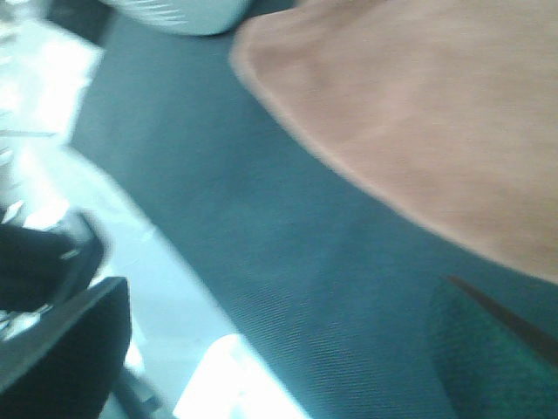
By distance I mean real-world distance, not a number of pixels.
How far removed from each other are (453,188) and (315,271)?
0.100 m

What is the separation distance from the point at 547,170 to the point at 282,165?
6.34 inches

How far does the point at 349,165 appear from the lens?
277mm

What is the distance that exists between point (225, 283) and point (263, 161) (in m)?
0.097

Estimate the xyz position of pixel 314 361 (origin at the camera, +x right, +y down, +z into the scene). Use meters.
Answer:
(0.022, 0.103, 0.271)

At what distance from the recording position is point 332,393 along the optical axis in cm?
25.8

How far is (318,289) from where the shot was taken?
277 millimetres

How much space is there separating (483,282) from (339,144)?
0.117 meters

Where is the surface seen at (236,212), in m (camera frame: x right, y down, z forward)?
(-0.032, 0.014, 0.333)

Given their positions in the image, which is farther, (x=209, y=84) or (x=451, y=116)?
(x=209, y=84)

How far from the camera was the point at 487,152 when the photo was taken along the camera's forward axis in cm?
22.2

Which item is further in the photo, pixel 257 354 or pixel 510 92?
pixel 257 354

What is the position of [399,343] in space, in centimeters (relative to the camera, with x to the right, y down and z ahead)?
(6.5, 8.0, 23.7)

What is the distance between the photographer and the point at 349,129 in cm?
27.9

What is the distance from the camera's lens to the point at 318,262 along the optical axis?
28.0 cm

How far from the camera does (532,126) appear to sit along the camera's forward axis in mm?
211

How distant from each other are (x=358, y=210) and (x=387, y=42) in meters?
0.105

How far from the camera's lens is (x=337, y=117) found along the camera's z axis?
28.4 centimetres

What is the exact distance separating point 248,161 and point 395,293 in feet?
0.480

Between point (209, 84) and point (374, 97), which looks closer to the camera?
point (374, 97)

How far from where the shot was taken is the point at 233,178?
339mm
